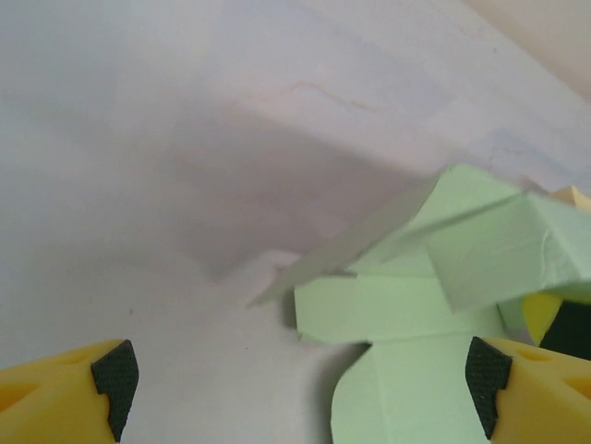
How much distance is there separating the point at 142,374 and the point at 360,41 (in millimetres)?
308

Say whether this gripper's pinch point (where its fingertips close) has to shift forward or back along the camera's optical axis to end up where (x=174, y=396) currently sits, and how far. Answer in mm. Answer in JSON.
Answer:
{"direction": "forward", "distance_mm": 62}

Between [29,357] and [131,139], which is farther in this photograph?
[131,139]

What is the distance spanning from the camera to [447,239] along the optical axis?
0.15 metres

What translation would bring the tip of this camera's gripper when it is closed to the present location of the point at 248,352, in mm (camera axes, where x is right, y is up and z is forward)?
(-25, -29, 84)

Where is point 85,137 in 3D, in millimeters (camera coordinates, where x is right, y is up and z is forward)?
(-101, 40, 173)

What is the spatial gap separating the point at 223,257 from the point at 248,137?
0.08m

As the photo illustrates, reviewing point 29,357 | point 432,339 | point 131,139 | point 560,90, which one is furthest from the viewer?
point 560,90

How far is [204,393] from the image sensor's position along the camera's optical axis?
0.16 meters

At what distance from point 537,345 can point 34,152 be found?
306 millimetres

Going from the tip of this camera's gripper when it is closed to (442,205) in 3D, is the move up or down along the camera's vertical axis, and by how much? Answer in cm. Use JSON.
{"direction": "up", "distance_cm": 4.1}

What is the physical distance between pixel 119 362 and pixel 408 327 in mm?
189

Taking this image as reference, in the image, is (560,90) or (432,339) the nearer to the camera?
(432,339)

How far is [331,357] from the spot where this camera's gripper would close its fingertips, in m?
0.11

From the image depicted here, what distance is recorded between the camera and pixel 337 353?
202 mm

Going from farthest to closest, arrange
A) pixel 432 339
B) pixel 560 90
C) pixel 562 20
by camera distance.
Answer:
pixel 560 90, pixel 562 20, pixel 432 339

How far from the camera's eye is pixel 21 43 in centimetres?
17.4

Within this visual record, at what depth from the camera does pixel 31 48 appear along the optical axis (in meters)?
0.17

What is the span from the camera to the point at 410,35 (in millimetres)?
373

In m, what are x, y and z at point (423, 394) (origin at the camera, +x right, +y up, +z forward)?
(0.078, -0.106, 0.222)

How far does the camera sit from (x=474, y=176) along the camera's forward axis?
0.13m

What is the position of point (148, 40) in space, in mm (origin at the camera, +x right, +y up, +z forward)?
(-87, 106, 211)

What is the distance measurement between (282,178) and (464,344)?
17.3 centimetres

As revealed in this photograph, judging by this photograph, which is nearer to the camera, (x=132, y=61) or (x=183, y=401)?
(x=183, y=401)

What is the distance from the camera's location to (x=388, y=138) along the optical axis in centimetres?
29.3

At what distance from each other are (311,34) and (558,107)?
0.43 meters

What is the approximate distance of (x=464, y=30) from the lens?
1.464ft
